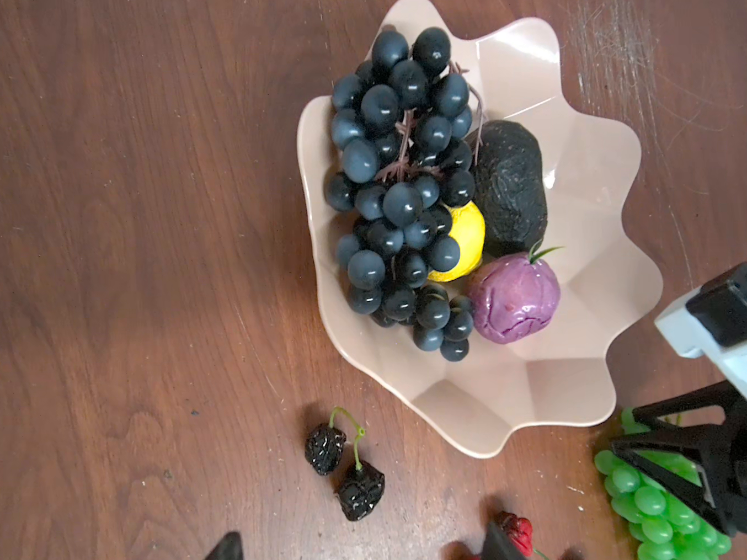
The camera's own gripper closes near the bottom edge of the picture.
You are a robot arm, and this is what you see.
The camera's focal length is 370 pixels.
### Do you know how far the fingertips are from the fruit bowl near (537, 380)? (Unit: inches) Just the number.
7.5

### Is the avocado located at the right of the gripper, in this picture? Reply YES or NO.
YES

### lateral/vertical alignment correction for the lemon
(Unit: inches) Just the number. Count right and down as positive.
2.5, -1.8

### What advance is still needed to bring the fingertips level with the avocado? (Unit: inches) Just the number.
7.3

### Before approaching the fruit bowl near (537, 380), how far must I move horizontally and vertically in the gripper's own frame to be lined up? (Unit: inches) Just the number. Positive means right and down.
4.6, 1.9

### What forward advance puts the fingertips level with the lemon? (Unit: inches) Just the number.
6.3

